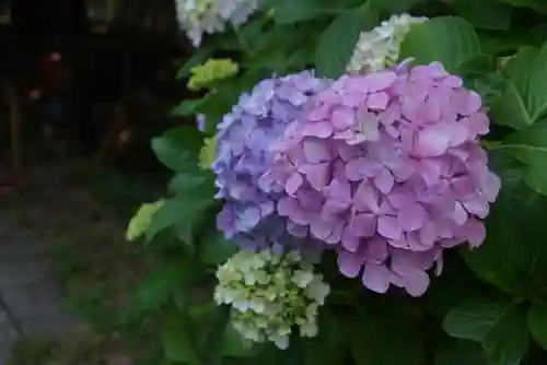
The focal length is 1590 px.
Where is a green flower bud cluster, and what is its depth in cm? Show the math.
Pixel: (271, 295)
Opposite edges: (217, 277), (317, 309)
Apparent size = sqrt((317 - 217)^2 + (309 - 277)^2) = 105 px
Real size ≈ 9.9 cm
Depth = focal length * real size / apparent size = 1590 * 9.9 / 105 = 149.9 cm
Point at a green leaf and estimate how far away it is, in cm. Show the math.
Pixel: (441, 43)
Opposite edges: (400, 45), (478, 42)
Apparent size = sqrt((478 - 400)^2 + (45 - 42)^2) = 78 px
Real size ≈ 7.3 cm
Depth = focal length * real size / apparent size = 1590 * 7.3 / 78 = 148.8 cm
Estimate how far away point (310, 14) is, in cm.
167.9
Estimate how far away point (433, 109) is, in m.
1.358
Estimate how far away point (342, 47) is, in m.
1.605
